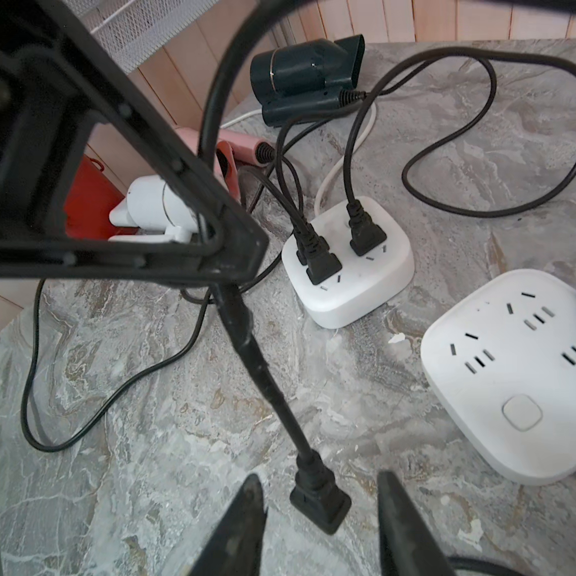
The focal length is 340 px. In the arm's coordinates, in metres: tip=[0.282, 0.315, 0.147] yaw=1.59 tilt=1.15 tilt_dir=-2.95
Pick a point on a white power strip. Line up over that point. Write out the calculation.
White power strip: at (356, 294)
Where the gripper would land: (406, 536)
Offset right in the image ≈ -0.012 m
Offset up in the image ≈ 0.140 m
Image right, in the arm's axes = (cos(yaw), sin(yaw)) = (cos(1.59), sin(1.59)) = (-0.019, 1.000)
Image up, in the arm's axes = (-sin(yaw), cos(yaw)) = (-1.000, -0.019)
Move = offset right · image right + offset up · image up = -0.012 · (-0.019, 1.000) + 0.140 · (-1.000, -0.019) = (-0.140, -0.015) m
New position = tip + move = (0.282, 0.315) + (-0.140, -0.015) = (0.142, 0.300) m
Distance to move = √((-0.140)² + (-0.015)²) = 0.141 m
Lined up before moving (within 0.02 m)? 0.141 ≥ 0.02, so no
